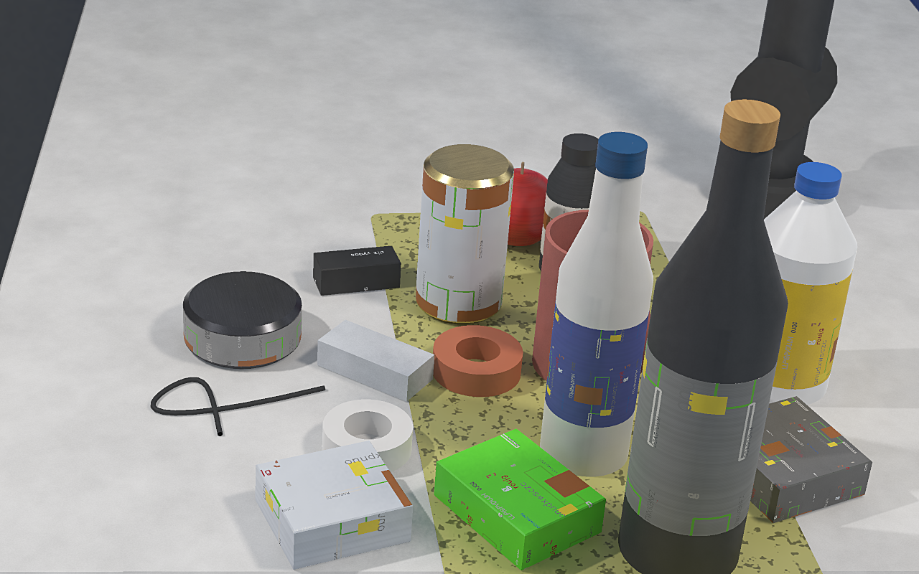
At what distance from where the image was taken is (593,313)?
1051 mm

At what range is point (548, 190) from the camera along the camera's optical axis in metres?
1.305

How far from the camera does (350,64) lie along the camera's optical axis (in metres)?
1.665

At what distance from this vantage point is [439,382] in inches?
47.10

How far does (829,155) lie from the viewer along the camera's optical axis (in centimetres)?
155.8

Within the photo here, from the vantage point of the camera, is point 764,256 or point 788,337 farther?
point 788,337

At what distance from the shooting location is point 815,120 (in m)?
1.623

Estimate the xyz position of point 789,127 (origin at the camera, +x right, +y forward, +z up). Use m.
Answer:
(0.271, 1.388, 0.131)

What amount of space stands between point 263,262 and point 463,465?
1.075 feet

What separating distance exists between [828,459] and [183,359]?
454mm

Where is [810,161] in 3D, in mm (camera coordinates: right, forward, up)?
(304, 1465, 109)

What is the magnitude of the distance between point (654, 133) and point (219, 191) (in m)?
0.418

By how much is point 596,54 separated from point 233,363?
678 millimetres

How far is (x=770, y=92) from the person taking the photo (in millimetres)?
1383

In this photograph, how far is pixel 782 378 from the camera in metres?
1.190

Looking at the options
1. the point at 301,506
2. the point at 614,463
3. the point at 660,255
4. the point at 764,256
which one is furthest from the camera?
the point at 660,255

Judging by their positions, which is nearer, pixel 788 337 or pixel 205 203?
pixel 788 337
